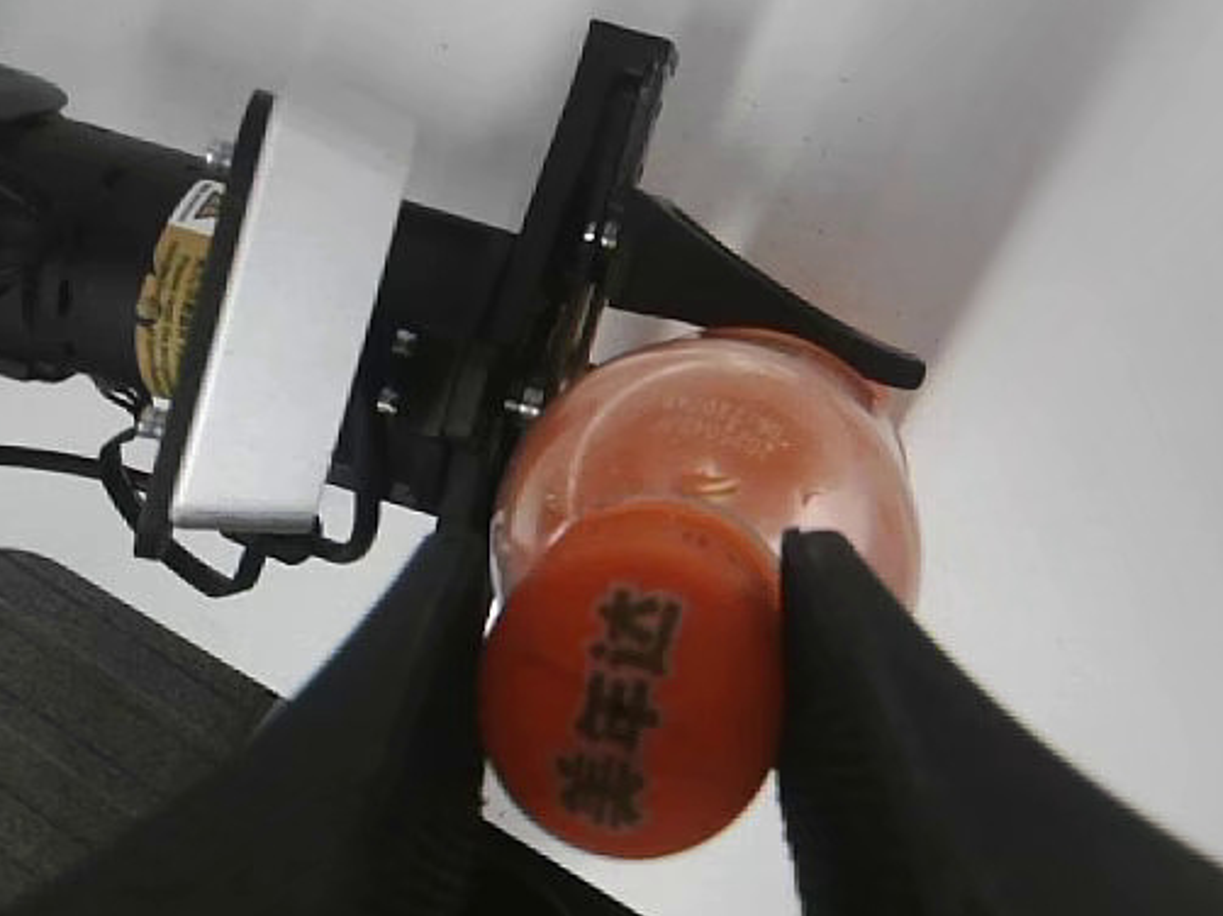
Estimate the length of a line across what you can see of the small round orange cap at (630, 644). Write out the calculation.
Real size ≈ 3.2 cm
Endpoints: (630, 503), (630, 856)
Apparent size = 856 − 503 = 353 px
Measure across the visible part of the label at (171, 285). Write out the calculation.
Real size ≈ 4.6 cm
Endpoints: (146, 389), (196, 183)
Apparent size = √((196 − 146)² + (389 − 183)²) = 212 px
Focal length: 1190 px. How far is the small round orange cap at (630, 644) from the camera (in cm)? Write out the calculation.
Depth = focal length × real size ÷ apparent size = 1190 × 3.2 ÷ 353 = 10.8 cm
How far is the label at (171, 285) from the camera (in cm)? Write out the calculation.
Depth = focal length × real size ÷ apparent size = 1190 × 4.6 ÷ 212 = 25.8 cm
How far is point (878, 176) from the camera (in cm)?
33.4
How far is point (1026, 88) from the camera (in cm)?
32.2
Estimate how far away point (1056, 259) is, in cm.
32.6
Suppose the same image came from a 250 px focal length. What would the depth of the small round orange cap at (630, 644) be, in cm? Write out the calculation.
Depth = focal length × real size ÷ apparent size = 250 × 3.2 ÷ 353 = 2.3 cm
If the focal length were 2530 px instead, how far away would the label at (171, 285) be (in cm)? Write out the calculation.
Depth = focal length × real size ÷ apparent size = 2530 × 4.6 ÷ 212 = 54.9 cm
